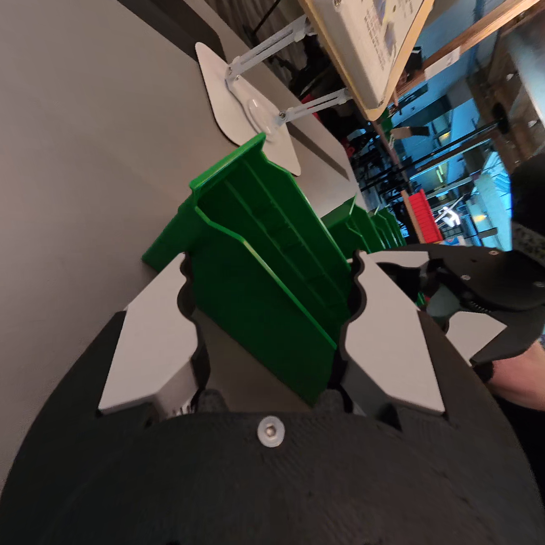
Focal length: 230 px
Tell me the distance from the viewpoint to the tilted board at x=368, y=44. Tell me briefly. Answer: The tilted board at x=368, y=44 has a depth from the camera of 31.2 cm.
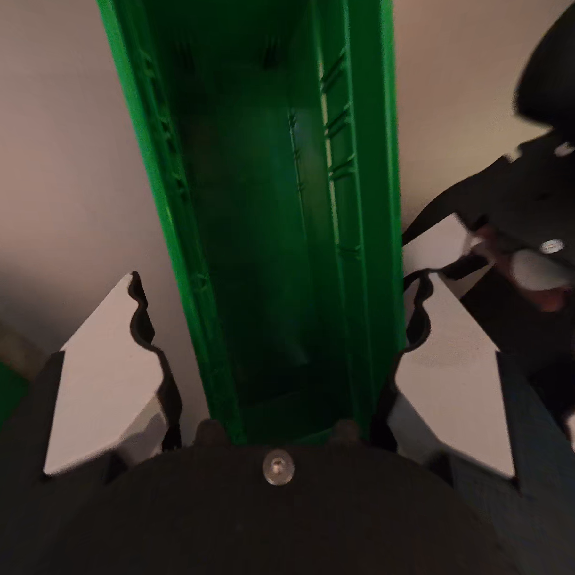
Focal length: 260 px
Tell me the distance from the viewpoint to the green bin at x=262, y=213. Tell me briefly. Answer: The green bin at x=262, y=213 has a depth from the camera of 18.4 cm.
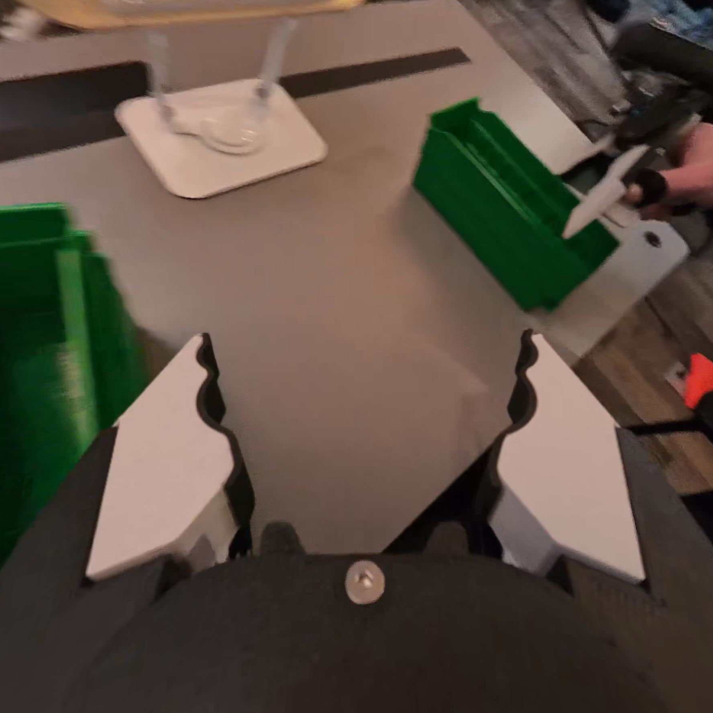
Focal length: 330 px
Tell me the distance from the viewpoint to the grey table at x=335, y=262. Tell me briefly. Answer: The grey table at x=335, y=262 has a depth from the camera of 42.3 cm.
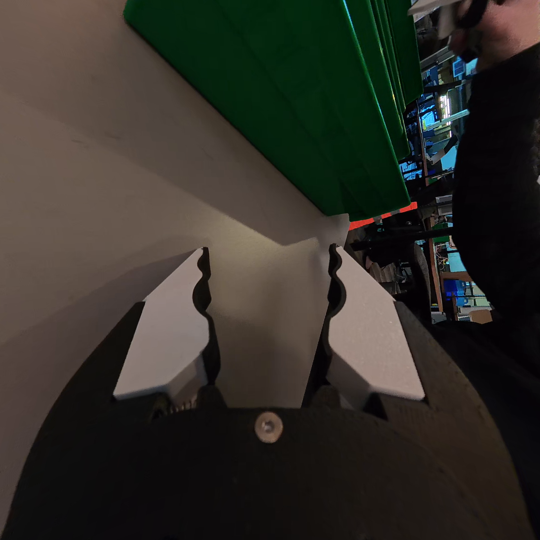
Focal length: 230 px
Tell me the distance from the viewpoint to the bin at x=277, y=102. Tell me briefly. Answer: The bin at x=277, y=102 has a depth from the camera of 16.1 cm.
